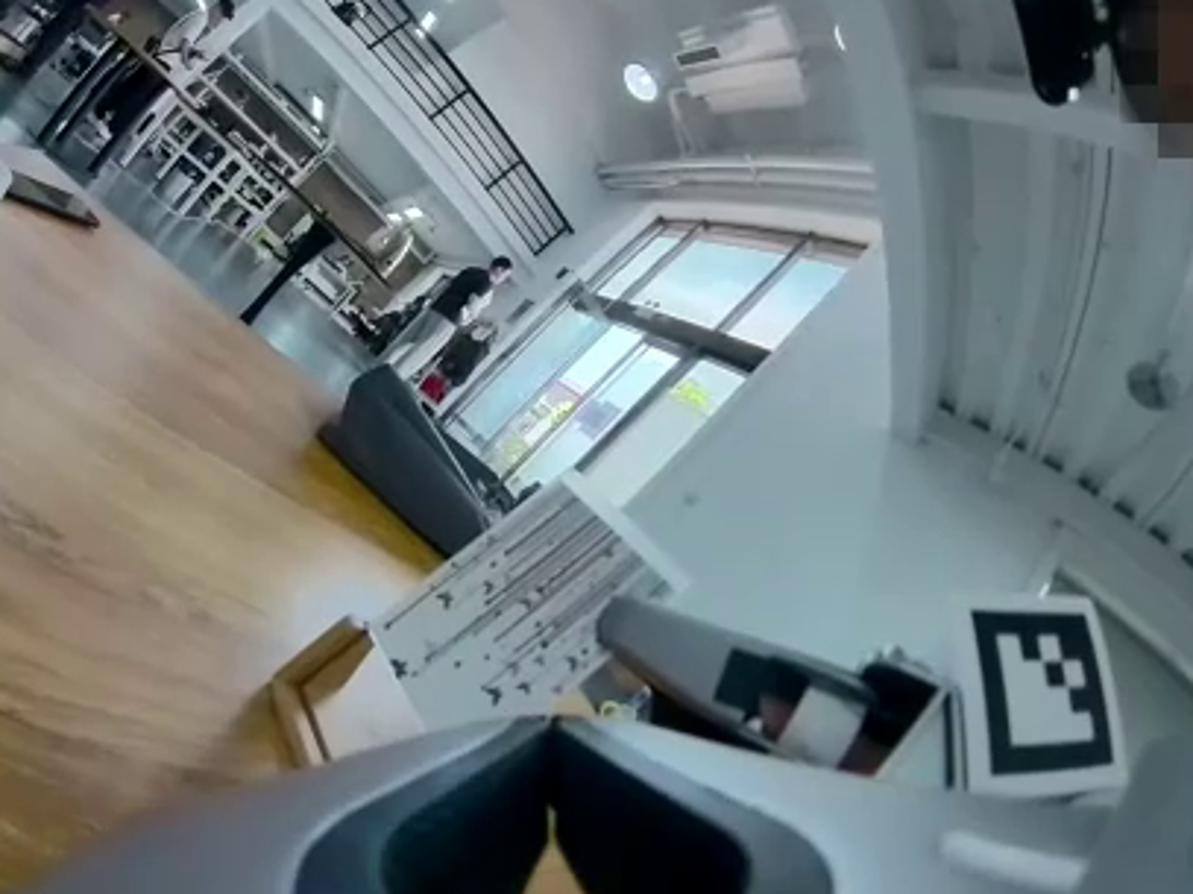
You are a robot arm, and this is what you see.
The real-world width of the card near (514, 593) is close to 86 mm.
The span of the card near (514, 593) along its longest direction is 137 mm.
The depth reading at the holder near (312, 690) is 212 mm.
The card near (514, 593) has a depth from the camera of 205 mm.
